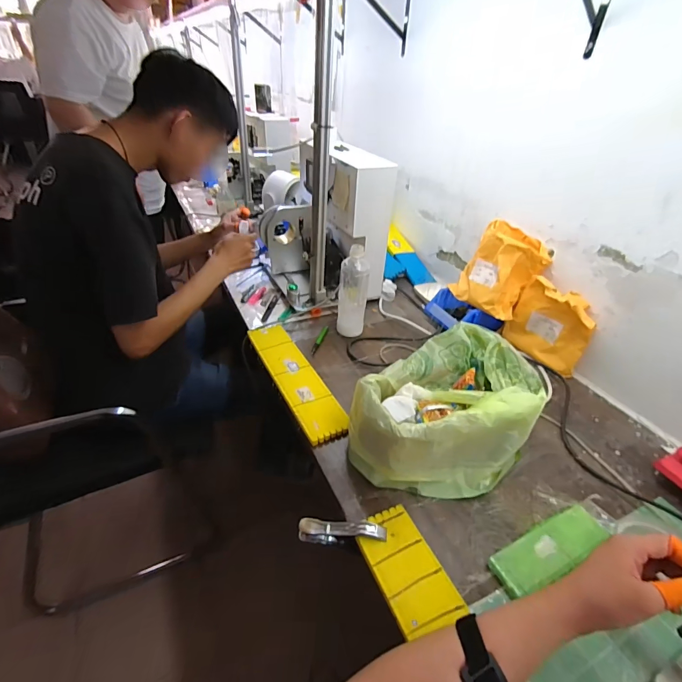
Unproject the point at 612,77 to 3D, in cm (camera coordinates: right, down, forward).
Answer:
(46.5, -45.2, 66.0)

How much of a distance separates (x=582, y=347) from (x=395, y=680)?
70.0cm

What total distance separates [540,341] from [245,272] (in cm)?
80.7

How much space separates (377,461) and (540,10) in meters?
0.90

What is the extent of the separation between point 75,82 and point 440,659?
1.57m

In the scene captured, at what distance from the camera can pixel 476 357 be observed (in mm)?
684

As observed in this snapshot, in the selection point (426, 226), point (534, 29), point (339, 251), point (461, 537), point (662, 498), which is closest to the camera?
point (461, 537)

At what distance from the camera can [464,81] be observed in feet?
3.11

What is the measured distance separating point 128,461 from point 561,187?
107.1 cm

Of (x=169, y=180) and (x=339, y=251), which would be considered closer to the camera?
(x=169, y=180)

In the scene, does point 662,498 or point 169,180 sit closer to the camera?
point 662,498

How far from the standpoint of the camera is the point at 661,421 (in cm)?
69.8

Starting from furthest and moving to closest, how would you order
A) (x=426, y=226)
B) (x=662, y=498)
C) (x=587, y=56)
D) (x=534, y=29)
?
(x=426, y=226)
(x=534, y=29)
(x=587, y=56)
(x=662, y=498)

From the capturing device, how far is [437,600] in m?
0.45

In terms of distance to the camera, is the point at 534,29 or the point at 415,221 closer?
the point at 534,29

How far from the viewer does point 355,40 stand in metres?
1.28

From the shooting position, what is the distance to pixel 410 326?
942 mm

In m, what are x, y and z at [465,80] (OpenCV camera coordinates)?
(0.305, -0.640, 0.946)

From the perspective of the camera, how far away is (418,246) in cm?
121.8

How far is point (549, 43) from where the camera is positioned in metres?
0.74

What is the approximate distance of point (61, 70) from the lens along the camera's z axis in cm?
111.2

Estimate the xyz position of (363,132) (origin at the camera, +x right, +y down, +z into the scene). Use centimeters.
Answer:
(7.8, -72.8, 134.7)

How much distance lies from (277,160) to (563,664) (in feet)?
5.17
